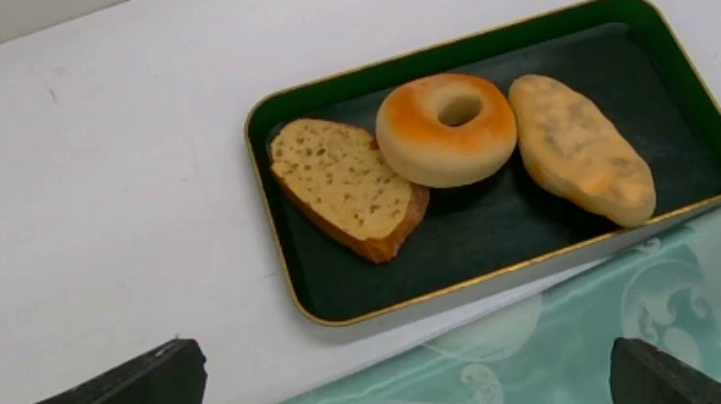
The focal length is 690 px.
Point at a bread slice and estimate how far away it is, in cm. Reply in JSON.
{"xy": [331, 171], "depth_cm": 45.8}
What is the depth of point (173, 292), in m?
0.46
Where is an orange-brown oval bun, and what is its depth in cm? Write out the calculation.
Position in the image: (445, 127)
Edge pixels: (377, 130), (516, 130)
Apparent span = 516 − 377 = 139 px
True span ≈ 9.0 cm
Depth = focal length × true span / apparent span = 690 × 9.0 / 139 = 44.7 cm
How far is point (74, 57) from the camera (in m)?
0.53
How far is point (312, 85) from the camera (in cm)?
49.0
